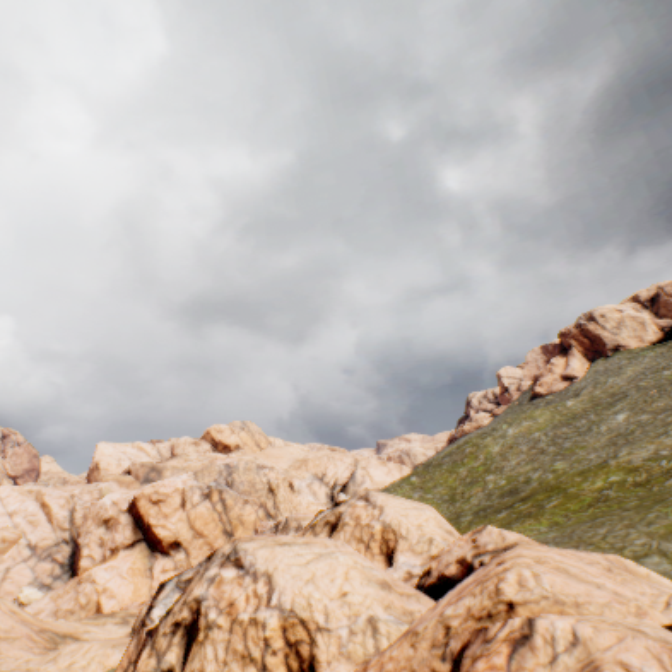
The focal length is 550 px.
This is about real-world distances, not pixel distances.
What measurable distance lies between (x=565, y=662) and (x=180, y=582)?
1819 centimetres

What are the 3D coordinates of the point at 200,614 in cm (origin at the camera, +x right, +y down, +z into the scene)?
(-491, 990, 1942)

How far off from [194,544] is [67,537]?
19.9 metres

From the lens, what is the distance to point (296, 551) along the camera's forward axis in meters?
20.9

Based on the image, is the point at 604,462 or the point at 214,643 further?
the point at 604,462

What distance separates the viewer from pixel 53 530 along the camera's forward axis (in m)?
73.2

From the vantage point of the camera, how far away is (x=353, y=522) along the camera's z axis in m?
34.1

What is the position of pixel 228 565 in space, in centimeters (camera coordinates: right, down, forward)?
(-423, 872, 2081)

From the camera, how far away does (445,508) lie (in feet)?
230

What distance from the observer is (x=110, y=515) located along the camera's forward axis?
69789 mm

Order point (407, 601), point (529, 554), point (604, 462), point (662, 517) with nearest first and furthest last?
point (529, 554) → point (407, 601) → point (662, 517) → point (604, 462)

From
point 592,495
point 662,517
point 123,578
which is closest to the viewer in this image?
point 662,517

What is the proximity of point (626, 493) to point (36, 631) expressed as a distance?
4202 cm

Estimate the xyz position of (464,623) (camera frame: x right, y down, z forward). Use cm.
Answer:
(301, 707, 1419)

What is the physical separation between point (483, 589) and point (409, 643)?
245 cm

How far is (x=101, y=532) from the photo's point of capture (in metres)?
68.9

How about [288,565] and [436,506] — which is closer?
[288,565]

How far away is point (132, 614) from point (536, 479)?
4379 cm

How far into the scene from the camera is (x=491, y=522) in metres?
50.2

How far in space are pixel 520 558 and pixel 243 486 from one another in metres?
62.1

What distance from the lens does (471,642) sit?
42.6 ft

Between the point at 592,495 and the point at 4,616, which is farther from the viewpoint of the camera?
the point at 592,495

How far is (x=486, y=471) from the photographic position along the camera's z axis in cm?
7683
